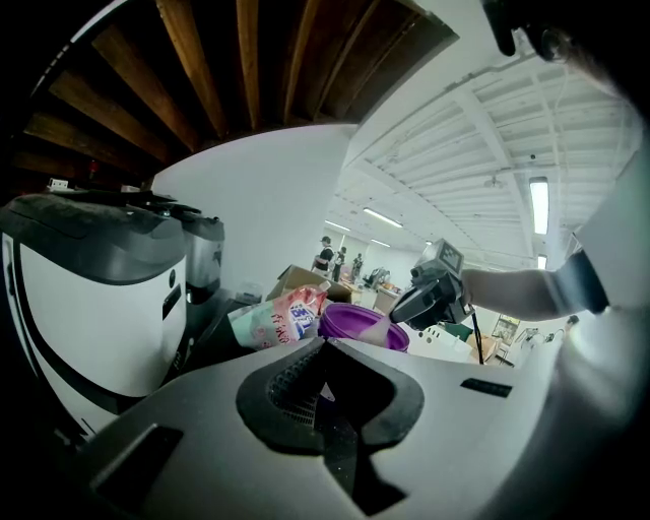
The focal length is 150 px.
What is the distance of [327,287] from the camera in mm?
427

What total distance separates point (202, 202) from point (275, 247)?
76.2 cm

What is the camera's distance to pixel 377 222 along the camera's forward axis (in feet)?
14.056

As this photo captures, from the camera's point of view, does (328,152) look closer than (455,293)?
No

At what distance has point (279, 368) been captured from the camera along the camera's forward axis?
0.063 meters

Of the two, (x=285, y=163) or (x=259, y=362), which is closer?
(x=259, y=362)

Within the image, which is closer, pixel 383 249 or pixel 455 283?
pixel 455 283

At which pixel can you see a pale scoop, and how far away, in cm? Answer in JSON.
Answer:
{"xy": [383, 324], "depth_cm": 24.1}

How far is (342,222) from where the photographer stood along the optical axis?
4907 mm

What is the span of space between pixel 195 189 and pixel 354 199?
127.97 inches

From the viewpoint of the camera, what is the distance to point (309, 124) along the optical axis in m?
1.145

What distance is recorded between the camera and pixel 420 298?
23.4 centimetres

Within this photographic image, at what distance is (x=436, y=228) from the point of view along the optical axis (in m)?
3.418

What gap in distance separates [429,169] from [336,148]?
4.513ft

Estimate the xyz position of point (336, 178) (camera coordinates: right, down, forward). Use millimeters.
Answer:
(135, -844, 1428)

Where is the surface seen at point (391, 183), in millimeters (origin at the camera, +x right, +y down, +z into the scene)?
(1136, -1313, 2271)

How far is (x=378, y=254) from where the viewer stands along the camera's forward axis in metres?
5.575

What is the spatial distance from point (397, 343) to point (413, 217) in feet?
12.879
